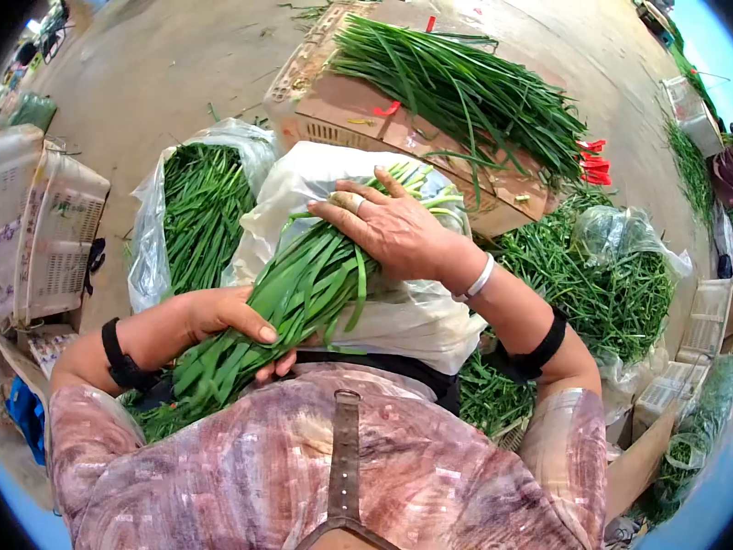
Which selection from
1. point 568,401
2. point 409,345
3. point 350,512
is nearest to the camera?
point 350,512

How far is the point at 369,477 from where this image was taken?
0.157m

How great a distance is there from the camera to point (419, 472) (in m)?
0.171

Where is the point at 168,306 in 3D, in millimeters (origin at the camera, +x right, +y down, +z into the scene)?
(-192, 30, 222)

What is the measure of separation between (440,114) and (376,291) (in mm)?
300

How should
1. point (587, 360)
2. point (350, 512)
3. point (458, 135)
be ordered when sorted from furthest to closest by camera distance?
point (458, 135)
point (587, 360)
point (350, 512)

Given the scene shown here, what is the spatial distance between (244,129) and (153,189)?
0.288 metres

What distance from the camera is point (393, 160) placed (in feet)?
1.219

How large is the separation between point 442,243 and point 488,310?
8.2 cm

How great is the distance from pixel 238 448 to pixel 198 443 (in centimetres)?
3.3

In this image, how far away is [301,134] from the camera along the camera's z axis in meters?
0.488

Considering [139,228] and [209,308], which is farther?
[139,228]

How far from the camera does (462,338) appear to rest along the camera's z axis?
1.284ft

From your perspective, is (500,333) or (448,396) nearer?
(500,333)

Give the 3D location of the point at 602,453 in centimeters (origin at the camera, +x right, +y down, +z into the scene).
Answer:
(20.0, 15.3, 13.7)

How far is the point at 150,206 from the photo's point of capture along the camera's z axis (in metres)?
0.546

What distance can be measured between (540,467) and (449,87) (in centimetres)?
49.5

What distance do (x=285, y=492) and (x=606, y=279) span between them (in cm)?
86.6

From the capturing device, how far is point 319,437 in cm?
18.3

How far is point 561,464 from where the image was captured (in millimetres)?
144

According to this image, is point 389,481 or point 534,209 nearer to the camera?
point 389,481

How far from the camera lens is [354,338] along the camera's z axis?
0.334 m

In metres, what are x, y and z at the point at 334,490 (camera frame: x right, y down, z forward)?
(-0.021, 0.138, 0.140)
